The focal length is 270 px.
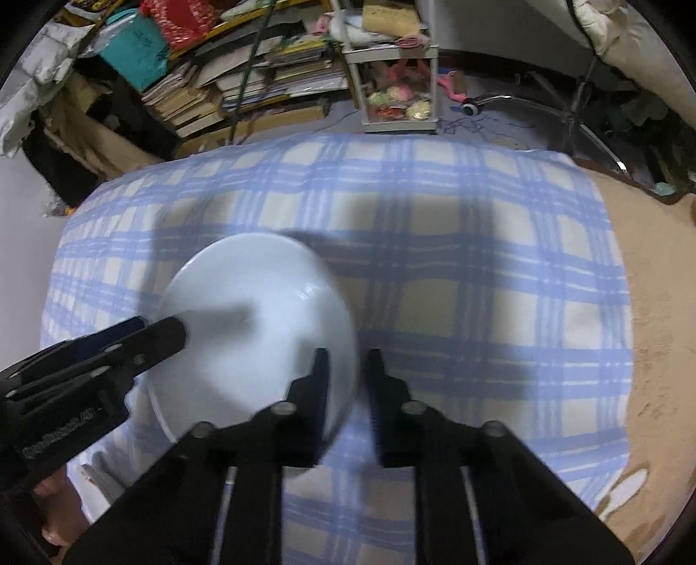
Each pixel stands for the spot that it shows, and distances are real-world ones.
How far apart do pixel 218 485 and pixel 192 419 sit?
0.266 ft

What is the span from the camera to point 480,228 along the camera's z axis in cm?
13.9

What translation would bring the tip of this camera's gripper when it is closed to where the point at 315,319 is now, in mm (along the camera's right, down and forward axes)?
(-17, -21, 3)

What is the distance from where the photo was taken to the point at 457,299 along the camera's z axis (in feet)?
0.42

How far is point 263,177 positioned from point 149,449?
0.794ft

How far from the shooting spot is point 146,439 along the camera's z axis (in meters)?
0.15

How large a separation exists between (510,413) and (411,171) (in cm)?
15.6

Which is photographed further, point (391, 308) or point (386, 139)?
point (386, 139)

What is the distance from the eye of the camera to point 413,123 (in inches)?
23.72

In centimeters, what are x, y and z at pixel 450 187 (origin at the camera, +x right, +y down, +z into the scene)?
(6.5, -6.4, 15.2)

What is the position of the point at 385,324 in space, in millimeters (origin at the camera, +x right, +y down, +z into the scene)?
(19, 19, 135)

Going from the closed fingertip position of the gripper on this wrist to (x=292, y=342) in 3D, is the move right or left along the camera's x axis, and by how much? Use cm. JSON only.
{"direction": "left", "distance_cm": 3.0}

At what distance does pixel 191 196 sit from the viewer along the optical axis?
196 millimetres

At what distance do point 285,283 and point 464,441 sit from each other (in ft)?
0.35

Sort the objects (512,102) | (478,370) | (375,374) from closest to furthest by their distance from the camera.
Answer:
(375,374)
(478,370)
(512,102)

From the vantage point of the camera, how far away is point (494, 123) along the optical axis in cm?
61.2

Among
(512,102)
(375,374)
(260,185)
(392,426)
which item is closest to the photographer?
(392,426)

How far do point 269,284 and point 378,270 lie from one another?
59 mm

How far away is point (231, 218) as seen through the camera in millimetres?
176

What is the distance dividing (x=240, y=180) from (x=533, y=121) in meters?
0.92

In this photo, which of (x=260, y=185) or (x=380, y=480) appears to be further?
(x=260, y=185)

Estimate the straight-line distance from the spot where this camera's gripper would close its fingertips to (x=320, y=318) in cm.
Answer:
2.6

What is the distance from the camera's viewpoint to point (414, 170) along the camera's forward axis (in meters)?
0.16

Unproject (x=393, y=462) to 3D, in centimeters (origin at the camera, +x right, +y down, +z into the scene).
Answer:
(1.3, 4.8, 6.2)

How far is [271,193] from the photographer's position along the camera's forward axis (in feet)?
0.58

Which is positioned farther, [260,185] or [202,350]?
[260,185]

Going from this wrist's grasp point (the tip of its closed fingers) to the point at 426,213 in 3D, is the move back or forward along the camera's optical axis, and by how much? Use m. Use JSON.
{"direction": "forward", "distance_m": 0.021}
